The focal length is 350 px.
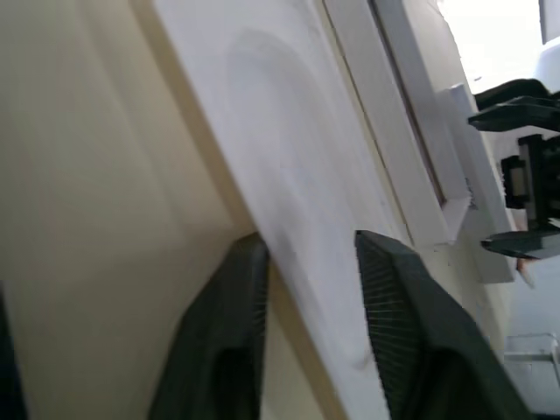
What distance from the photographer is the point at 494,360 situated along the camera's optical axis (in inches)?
2.45

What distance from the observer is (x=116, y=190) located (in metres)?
0.079

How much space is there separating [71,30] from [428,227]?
213mm

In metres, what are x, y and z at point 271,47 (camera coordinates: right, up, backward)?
(-0.005, 0.074, -0.156)

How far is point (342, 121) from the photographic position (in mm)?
202

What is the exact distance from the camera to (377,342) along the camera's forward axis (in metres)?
0.084

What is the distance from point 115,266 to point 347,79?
6.93 inches

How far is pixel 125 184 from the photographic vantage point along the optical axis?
0.264 feet

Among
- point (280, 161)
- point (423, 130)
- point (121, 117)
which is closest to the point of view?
point (121, 117)

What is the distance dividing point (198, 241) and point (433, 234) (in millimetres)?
182

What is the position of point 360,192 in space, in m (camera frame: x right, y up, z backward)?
(0.046, 0.011, -0.201)

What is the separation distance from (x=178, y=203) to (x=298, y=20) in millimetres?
134

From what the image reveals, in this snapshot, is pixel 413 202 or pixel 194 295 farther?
pixel 413 202

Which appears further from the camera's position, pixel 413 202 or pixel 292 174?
pixel 413 202

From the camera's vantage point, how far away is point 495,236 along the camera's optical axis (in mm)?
195

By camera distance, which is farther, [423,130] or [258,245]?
[423,130]

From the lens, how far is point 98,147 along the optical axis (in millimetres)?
78

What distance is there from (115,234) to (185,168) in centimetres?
2.5

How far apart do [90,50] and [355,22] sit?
16.3 centimetres

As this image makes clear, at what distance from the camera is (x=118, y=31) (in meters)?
0.089

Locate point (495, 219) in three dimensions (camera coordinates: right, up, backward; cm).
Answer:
(19.9, -0.8, -31.9)

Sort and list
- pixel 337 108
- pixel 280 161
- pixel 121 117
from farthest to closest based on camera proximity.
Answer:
pixel 337 108 > pixel 280 161 > pixel 121 117

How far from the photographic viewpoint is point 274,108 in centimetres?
14.2
